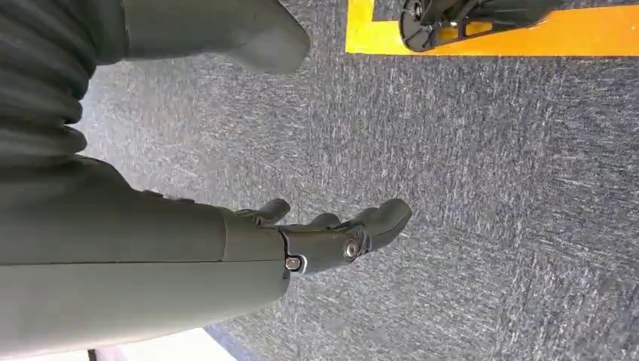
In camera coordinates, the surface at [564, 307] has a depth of 53.7 cm.
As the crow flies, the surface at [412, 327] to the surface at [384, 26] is 65.4 cm.
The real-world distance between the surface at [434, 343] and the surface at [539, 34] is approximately 62.7 cm.
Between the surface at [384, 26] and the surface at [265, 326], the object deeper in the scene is the surface at [265, 326].
